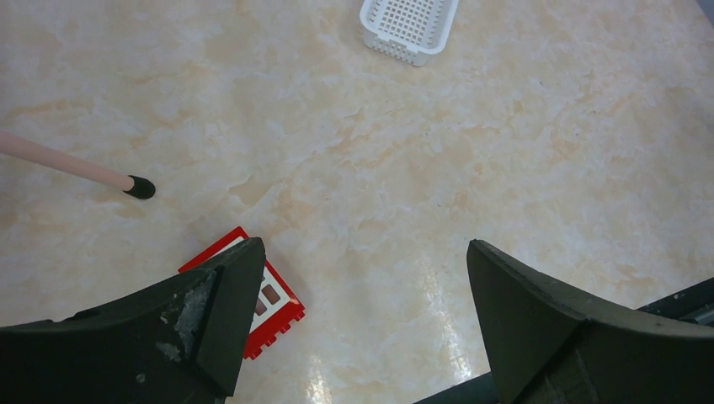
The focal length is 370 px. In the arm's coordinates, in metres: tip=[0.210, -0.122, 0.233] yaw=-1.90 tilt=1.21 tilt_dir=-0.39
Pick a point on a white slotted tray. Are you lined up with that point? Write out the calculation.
White slotted tray: pixel (407, 24)
Spot straight below the gripper: (321, 295)
Gap right in the picture ≈ 0.095 m
Gap up in the picture ≈ 0.342 m
Picture right, in the arm's axes = (cos(yaw), sin(yaw)) = (cos(-1.90), sin(-1.90)) = (-0.323, -0.946)
Picture up, in the arm's axes = (-sin(yaw), cos(yaw)) = (0.946, -0.323)
Move = gap right × picture right + gap up × picture up = 0.095 × (-0.323, -0.946) + 0.342 × (0.946, -0.323) = (0.293, -0.200) m
Goal = tip + move = (0.210, -0.122) + (0.293, -0.200) = (0.503, -0.322) m
Distance to move = √(0.293² + (-0.200)²) = 0.355 m
Lined up (within 0.02 m)? 0.355 ≥ 0.02, so no
